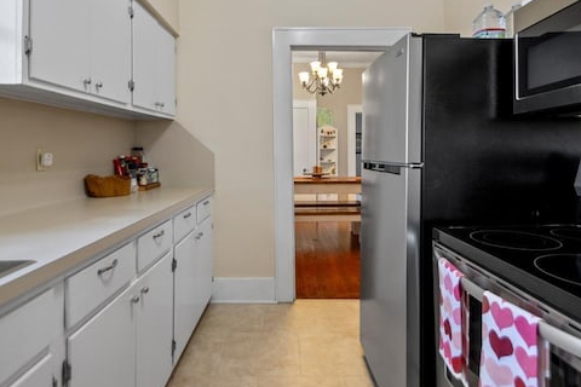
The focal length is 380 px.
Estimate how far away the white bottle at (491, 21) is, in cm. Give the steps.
Edges: (472, 22), (506, 22)
Actual span: about 15.0 cm
Apparent span = 506 - 472 = 34 px
Depth = focal length * actual span / apparent span = 380 * 15.0 / 34 = 167.6 cm
